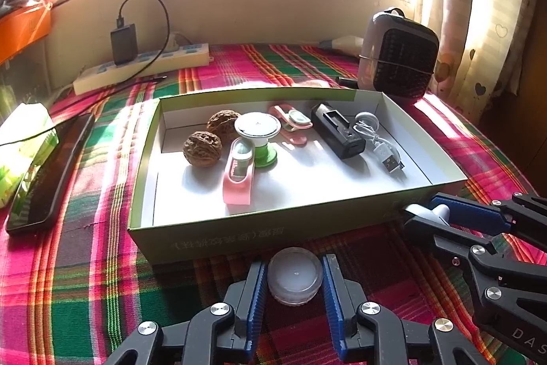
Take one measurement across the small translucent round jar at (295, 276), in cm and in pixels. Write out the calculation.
Physical span: about 2.9 cm
Edges: (295, 247), (295, 306)
Span in pixels = 306 - 247 = 59 px
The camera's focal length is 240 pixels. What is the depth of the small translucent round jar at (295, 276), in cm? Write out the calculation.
Depth = focal length * physical span / span in pixels = 240 * 2.9 / 59 = 11.8 cm
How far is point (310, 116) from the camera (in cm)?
24.8
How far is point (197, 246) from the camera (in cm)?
12.1
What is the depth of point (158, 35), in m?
0.361
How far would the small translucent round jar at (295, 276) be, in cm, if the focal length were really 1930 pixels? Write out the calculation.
Depth = focal length * physical span / span in pixels = 1930 * 2.9 / 59 = 94.9 cm
